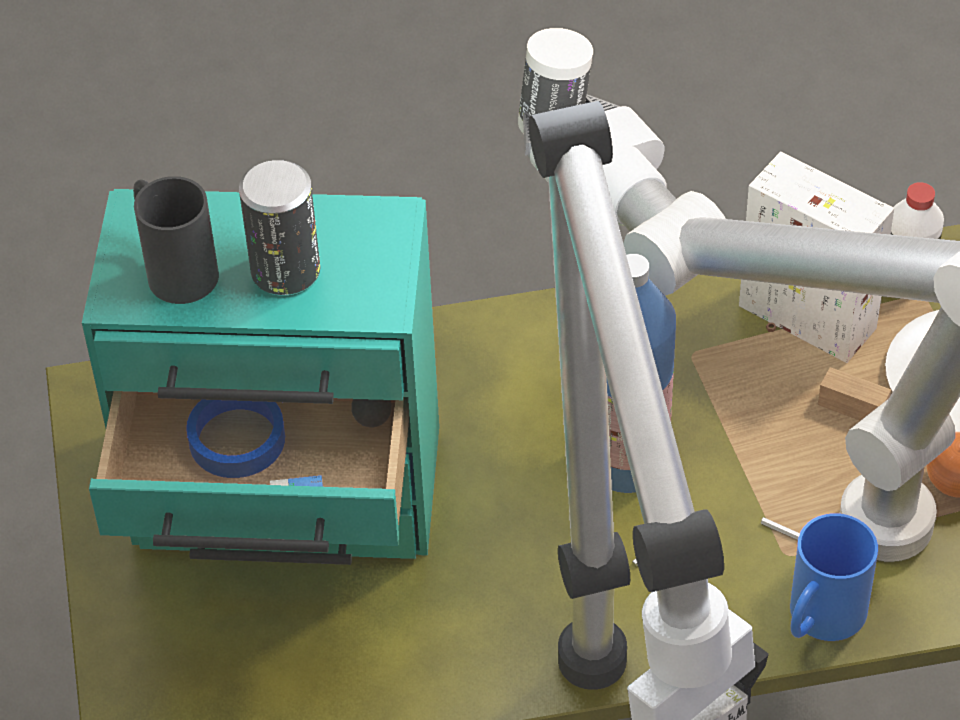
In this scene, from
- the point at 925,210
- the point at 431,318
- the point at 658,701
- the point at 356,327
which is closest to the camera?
the point at 658,701

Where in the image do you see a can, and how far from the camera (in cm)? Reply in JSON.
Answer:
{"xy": [280, 227], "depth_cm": 229.7}

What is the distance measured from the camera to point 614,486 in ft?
8.716

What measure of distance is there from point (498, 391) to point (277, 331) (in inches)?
17.96

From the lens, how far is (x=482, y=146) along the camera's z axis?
151.45 inches

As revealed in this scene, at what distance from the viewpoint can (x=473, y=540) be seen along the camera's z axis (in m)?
2.627

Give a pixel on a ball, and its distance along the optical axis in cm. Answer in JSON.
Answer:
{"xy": [371, 411], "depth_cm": 246.1}

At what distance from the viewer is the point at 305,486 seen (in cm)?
235.3

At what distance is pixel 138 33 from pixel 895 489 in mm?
1919

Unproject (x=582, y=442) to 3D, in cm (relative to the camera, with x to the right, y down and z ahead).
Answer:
(9.2, 7.4, 226.4)

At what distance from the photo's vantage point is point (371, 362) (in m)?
2.359

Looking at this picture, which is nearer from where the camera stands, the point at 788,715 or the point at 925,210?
the point at 925,210

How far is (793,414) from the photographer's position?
2.721m

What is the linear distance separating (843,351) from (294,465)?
2.153 feet

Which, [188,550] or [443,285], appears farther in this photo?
[443,285]

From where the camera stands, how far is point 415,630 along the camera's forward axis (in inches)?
100.68

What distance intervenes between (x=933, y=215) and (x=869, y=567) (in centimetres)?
47.9

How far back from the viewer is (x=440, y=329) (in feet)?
9.221

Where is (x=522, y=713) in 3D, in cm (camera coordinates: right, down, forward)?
(4.2, 34.9, 249.2)
